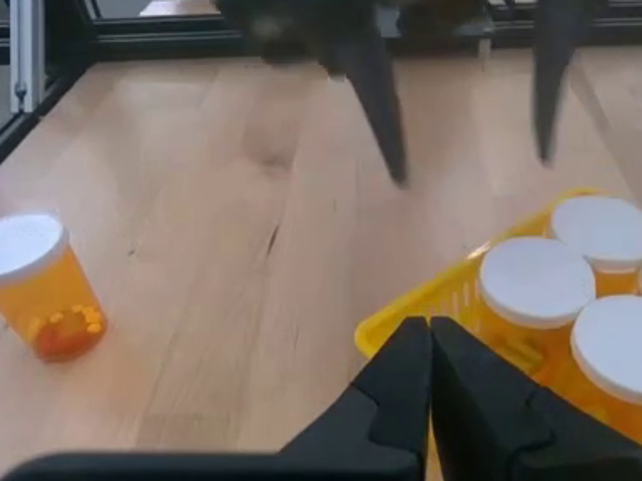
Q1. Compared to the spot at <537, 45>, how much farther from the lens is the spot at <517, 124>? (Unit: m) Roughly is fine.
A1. 0.24

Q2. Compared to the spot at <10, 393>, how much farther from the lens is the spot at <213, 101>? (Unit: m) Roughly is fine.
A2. 0.23

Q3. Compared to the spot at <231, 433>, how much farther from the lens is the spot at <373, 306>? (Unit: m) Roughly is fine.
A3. 0.05

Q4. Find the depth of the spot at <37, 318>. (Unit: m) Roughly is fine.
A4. 0.28

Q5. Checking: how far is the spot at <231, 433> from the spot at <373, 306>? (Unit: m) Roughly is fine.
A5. 0.10

